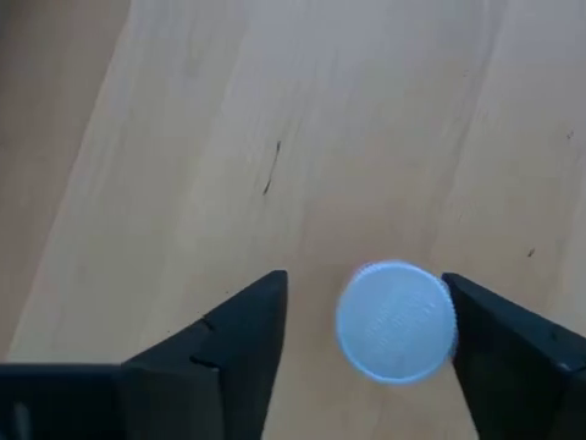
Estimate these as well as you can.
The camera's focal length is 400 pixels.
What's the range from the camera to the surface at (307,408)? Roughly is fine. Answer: 14 cm, roughly.
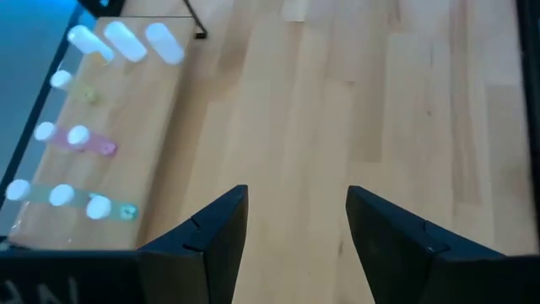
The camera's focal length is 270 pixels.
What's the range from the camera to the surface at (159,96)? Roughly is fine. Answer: 43 cm, roughly.
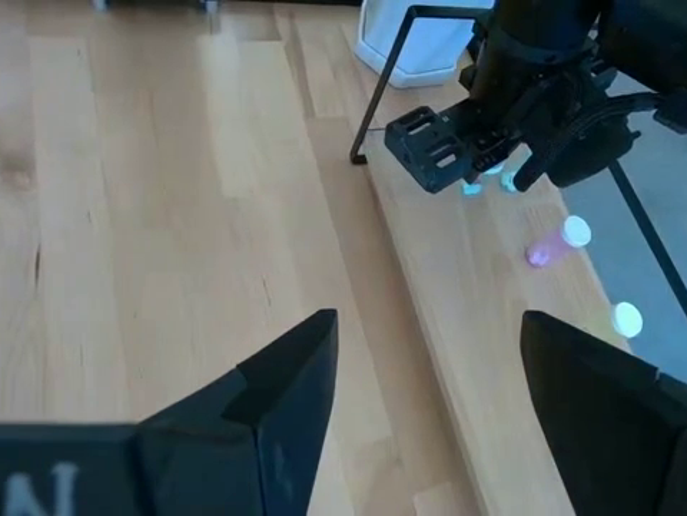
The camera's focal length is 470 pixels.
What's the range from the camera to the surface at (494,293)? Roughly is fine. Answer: 40 cm, roughly.
